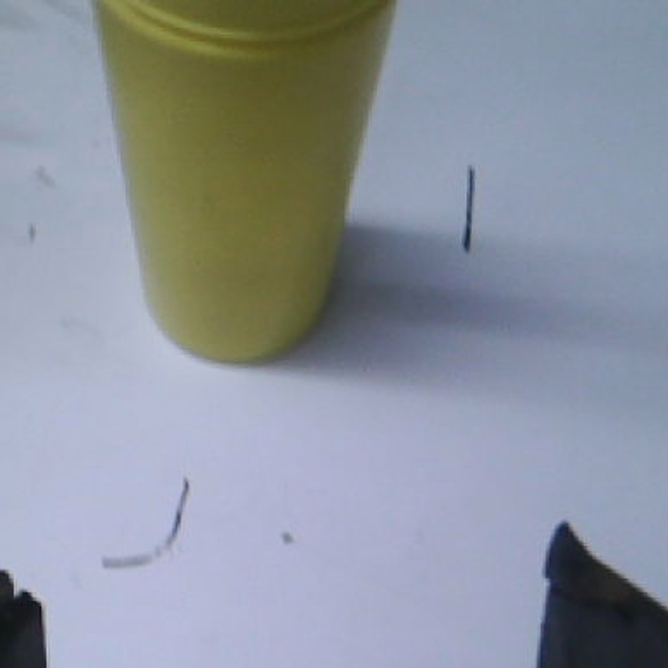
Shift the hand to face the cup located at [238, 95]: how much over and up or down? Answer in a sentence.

Pointing the fingers straight at the cup located at [238, 95] calls for a shift of 1.0 centimetres to the left and 6.7 centimetres up.

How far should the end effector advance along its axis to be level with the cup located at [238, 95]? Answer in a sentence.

Projected onto the approach axis, the distance from the fingertips to the cup located at [238, 95] comes to 7.7 centimetres.

